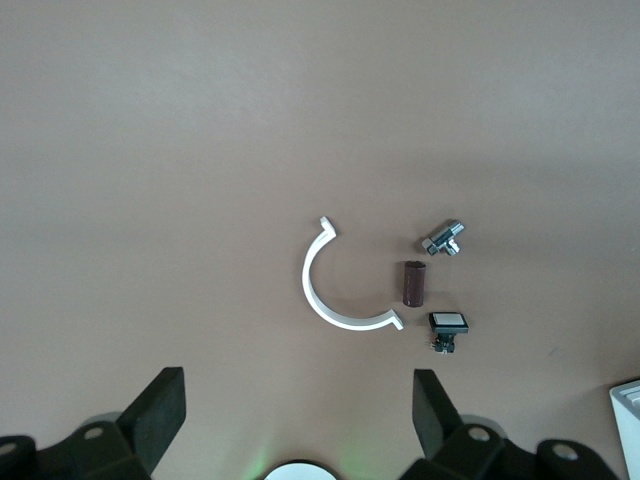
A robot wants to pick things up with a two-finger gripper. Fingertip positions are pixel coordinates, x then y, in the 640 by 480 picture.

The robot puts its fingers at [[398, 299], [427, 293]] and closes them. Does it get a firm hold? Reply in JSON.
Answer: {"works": true}

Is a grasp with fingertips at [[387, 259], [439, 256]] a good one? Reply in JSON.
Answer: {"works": false, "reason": "slips"}

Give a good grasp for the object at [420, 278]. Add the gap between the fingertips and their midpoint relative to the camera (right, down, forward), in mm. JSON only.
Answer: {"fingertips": [[396, 282], [428, 282]], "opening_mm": 47, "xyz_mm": [130, 56, 564]}

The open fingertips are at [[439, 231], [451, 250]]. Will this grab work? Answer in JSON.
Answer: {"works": false, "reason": "too_narrow"}

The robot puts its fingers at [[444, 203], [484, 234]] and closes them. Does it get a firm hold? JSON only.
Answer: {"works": false, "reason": "slips"}

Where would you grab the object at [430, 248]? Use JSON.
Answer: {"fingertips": [[434, 224], [456, 256]]}

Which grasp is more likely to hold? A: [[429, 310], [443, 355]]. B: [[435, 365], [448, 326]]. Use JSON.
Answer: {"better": "A", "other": "finger_hits_object"}

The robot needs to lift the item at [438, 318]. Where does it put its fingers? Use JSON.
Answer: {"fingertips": [[422, 329], [472, 321]]}

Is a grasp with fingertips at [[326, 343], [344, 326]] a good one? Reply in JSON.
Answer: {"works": false, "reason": "misses"}

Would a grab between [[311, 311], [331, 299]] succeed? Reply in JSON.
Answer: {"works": true}

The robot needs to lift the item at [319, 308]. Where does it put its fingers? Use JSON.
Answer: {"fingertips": [[308, 306], [325, 295]]}

